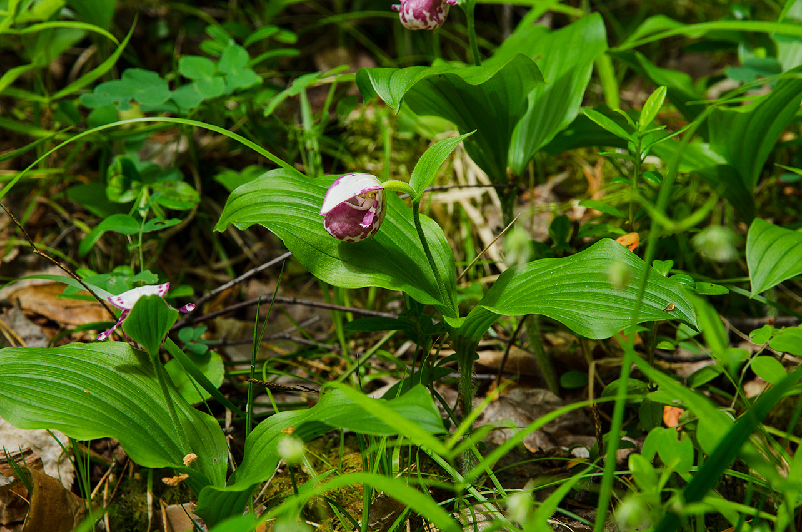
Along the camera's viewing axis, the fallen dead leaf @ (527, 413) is 35 cm out.
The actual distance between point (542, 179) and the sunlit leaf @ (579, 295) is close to 26 cm.
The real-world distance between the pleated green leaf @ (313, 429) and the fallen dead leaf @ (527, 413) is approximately 15 cm.
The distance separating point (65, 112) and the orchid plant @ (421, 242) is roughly 29 cm.
